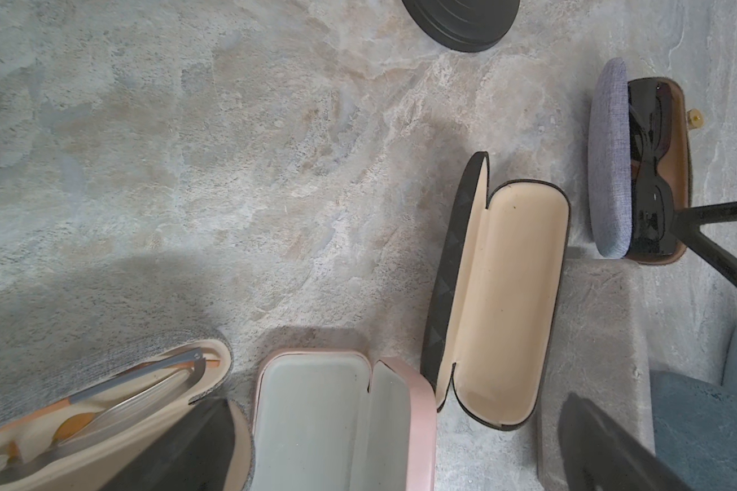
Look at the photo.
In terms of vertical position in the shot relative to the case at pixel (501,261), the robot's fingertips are further down.
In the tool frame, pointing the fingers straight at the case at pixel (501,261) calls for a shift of 8.0 cm to the right and 8.3 cm down.
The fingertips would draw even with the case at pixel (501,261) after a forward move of 17.5 cm.
